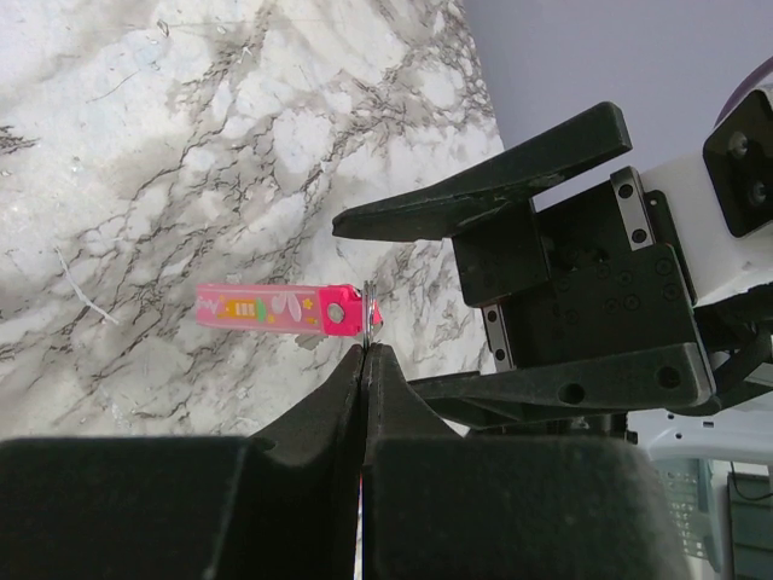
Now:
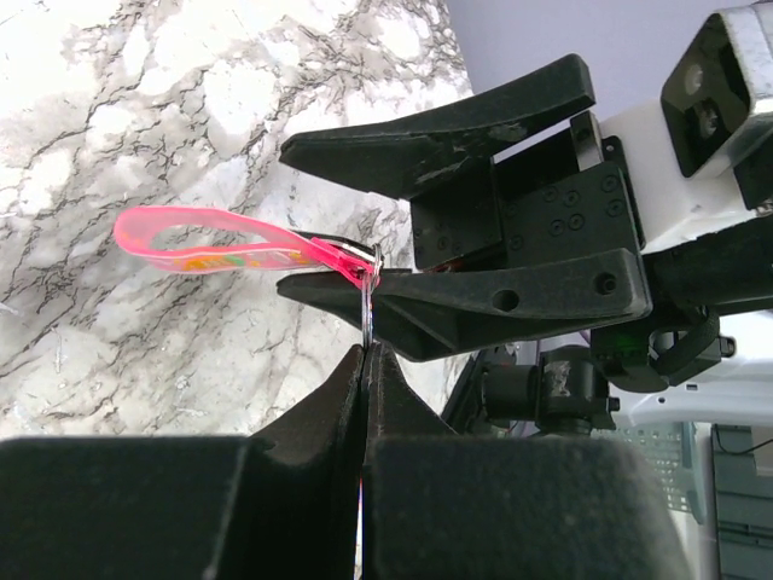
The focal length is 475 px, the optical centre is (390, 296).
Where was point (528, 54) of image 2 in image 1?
[553, 105]
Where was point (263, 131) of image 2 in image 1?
[319, 170]
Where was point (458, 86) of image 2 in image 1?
[487, 132]
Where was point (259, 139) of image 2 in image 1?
[315, 178]
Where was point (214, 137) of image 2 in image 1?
[279, 175]
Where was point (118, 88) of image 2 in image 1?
[206, 133]
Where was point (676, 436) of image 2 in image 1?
[692, 479]
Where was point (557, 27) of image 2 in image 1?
[581, 81]
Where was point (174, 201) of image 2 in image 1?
[244, 231]
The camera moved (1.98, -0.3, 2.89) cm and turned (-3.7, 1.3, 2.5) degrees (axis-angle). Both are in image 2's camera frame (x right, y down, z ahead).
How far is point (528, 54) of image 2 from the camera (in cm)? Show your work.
In image 1: (553, 105)
Lens distortion: small
Without the rotation = (553, 105) rotated by (3.7, -1.3, -2.5) degrees = (536, 63)
Disparity in y = 63 - 54 = 9 px, too small to triangulate
Depth by eye ≈ 59.9 cm
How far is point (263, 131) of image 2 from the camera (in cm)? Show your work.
In image 1: (319, 170)
Lens distortion: small
Without the rotation = (319, 170) rotated by (3.7, -1.3, -2.5) degrees = (300, 140)
Disparity in x = 300 - 263 = 37 px
Pixels from centre = 300 - 390 = -90 px
Depth = (focal length * move right - pixels from centre * move ahead) / disparity = (475 * 1.98 - (-90) * 2.89) / 37 = (940.5 - (-260.1)) / 37 = 1200.6 / 37 = 32.4 cm
